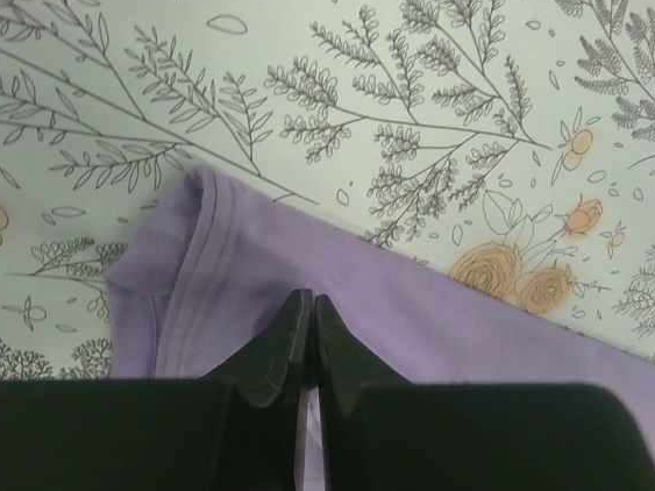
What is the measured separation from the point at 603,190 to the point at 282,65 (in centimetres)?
15.8

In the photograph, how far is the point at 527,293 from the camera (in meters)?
0.22

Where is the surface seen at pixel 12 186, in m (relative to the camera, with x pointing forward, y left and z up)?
(0.133, 0.094, 0.018)

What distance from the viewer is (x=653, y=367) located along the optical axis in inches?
11.19

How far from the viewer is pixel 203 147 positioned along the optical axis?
0.15 metres

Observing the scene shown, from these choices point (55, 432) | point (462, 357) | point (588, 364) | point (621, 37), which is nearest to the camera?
point (55, 432)

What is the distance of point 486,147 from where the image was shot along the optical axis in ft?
0.59

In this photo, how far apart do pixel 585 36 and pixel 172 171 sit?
0.16 m

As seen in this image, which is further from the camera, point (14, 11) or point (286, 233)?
point (286, 233)

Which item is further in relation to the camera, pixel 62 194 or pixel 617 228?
pixel 617 228

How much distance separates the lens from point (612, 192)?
21.2cm

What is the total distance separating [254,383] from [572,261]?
0.651 feet

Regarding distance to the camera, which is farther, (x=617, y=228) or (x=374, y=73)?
(x=617, y=228)

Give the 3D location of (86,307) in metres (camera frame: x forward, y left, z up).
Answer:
(0.156, 0.084, -0.022)

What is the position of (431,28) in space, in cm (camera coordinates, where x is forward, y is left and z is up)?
(15.2, -3.4, 7.2)

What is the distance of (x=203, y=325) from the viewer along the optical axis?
0.533 ft

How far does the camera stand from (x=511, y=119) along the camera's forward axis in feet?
0.58

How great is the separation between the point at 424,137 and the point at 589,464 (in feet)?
0.49

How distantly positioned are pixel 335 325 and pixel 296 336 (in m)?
0.01

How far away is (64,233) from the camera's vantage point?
0.470ft

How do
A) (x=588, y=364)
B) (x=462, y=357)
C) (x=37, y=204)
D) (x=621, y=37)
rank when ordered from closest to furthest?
(x=37, y=204) → (x=621, y=37) → (x=462, y=357) → (x=588, y=364)

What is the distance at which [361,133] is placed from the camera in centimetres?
16.1

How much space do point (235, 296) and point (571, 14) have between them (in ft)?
0.52
